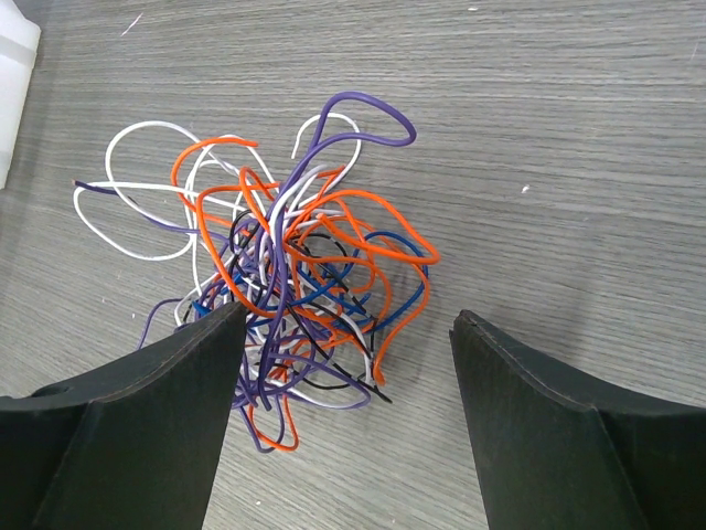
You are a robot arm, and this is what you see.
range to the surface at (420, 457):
189 mm
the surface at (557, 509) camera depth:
75 mm
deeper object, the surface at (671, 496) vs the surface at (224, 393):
the surface at (224, 393)
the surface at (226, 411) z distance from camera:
131 mm
